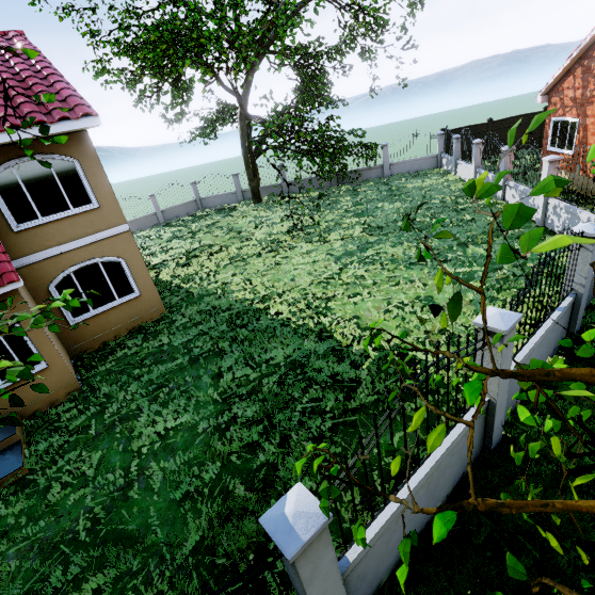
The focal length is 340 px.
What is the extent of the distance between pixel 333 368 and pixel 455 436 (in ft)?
12.4

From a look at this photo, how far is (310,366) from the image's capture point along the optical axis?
819cm

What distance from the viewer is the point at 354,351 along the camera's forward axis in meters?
8.27

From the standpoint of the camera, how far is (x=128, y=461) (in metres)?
6.73

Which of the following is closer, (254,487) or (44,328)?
(254,487)

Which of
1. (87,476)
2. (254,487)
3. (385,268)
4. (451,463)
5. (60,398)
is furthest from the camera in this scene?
(385,268)

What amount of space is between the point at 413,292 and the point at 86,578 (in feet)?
31.8

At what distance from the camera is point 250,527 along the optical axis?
4.97 meters

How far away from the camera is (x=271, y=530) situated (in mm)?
2809

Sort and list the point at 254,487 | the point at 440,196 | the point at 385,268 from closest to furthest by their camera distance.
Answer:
1. the point at 254,487
2. the point at 385,268
3. the point at 440,196

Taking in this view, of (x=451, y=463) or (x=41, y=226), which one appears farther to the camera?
(x=41, y=226)

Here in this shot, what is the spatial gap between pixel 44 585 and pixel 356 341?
7.44m

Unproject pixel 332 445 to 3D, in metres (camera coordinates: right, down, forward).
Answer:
(0.65, 2.79, 6.42)

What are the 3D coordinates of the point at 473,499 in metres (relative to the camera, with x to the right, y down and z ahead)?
(0.61, 0.69, 1.17)

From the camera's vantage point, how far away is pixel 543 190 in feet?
4.36

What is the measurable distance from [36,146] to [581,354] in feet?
38.5

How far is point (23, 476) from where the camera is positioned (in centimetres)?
687

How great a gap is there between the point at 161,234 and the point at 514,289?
21.1 meters

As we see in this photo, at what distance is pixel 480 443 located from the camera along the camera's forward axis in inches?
219

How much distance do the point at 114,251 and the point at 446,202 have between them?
48.6ft

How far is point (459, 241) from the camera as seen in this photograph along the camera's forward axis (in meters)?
12.9

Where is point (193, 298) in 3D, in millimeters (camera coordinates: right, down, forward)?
(-3943, 27, 12866)
